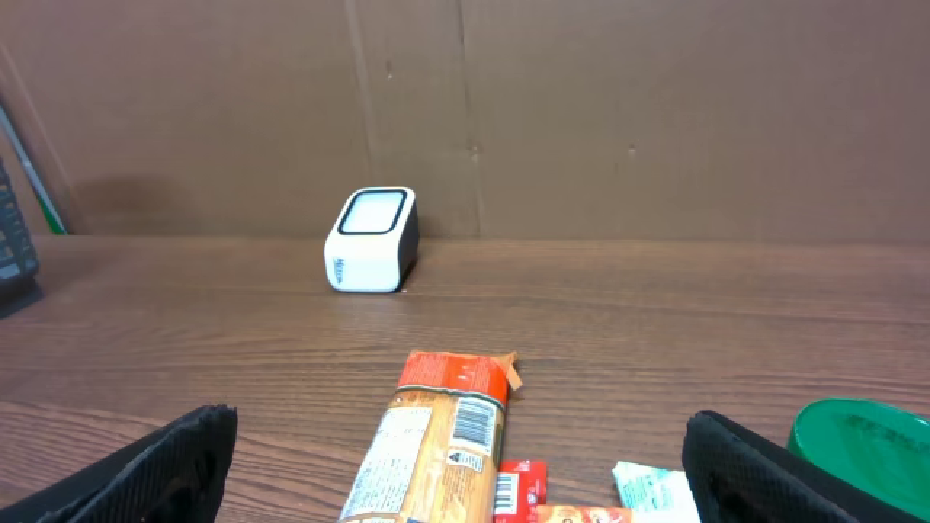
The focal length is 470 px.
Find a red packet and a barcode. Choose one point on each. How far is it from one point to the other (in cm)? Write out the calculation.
Red packet: pixel (520, 477), depth ≈ 29.2 cm
Barcode: pixel (475, 414), depth ≈ 31.5 cm
Offset in the image plane ≈ 4.1 cm
Depth offset = 31.5 − 29.2 = 2.3 cm
Total distance = √(offset in the image plane² + depth offset²) = √(4.1² + 2.3²) = 4.7 cm
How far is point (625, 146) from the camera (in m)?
0.555
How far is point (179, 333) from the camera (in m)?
0.505
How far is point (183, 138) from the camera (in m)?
0.728
